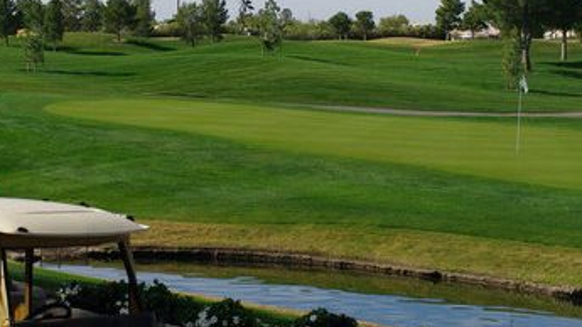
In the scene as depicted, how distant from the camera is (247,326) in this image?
1778 cm

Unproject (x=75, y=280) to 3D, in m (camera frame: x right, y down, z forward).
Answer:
(-3.53, 1.92, 22.74)

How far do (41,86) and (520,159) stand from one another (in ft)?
119

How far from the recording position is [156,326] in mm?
9821

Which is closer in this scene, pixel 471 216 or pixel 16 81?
pixel 471 216

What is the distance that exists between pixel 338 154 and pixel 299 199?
7624 millimetres

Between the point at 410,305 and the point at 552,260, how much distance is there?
13.2 ft

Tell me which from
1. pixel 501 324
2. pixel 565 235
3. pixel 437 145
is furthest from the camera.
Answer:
pixel 437 145

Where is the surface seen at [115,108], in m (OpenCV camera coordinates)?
(-6.74, -2.11, 53.64)

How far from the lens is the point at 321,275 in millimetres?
29055

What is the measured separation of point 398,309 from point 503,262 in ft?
13.0

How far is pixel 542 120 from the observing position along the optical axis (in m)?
69.7

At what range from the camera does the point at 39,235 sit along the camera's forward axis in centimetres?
925

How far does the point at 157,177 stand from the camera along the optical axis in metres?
37.5

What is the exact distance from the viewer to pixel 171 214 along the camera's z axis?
110 feet

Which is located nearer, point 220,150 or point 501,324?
point 501,324

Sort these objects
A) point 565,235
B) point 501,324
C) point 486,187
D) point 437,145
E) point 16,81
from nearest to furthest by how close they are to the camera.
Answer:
1. point 501,324
2. point 565,235
3. point 486,187
4. point 437,145
5. point 16,81

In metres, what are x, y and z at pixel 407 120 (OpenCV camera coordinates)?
(4.58, -1.69, 55.64)

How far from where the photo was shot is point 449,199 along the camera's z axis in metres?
34.1

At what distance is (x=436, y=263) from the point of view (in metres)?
28.8

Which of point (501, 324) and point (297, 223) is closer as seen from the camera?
point (501, 324)

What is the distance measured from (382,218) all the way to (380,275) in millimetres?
3209

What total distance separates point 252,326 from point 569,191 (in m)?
19.1
